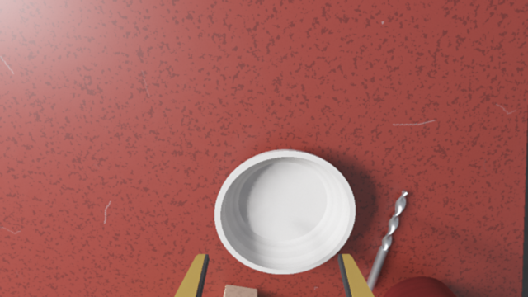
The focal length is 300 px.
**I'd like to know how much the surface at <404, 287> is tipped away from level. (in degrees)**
85

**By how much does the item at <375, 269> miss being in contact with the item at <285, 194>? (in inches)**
1.4

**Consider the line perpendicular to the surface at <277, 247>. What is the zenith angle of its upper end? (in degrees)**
45

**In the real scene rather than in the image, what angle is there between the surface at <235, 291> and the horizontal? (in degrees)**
90

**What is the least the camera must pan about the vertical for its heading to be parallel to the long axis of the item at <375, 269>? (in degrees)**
14

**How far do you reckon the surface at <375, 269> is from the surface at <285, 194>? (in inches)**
3.5

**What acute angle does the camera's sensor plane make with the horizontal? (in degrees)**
19

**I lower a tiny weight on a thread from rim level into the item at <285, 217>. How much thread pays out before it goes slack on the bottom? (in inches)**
0.6

